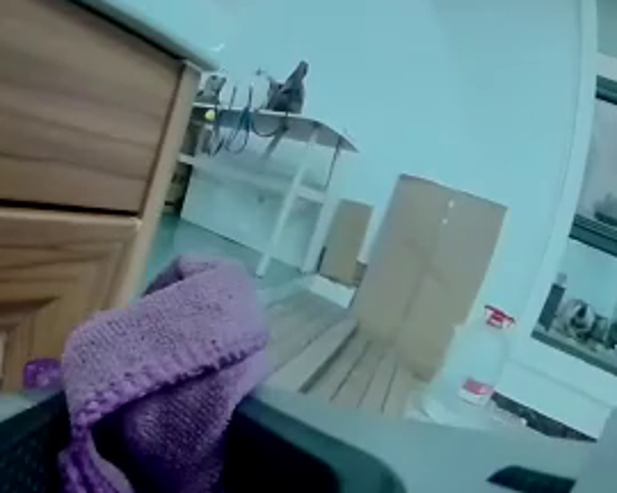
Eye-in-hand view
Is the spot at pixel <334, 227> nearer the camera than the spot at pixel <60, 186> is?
no
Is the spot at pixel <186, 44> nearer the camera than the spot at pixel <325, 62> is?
yes
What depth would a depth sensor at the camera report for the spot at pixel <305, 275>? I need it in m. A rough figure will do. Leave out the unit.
2.0
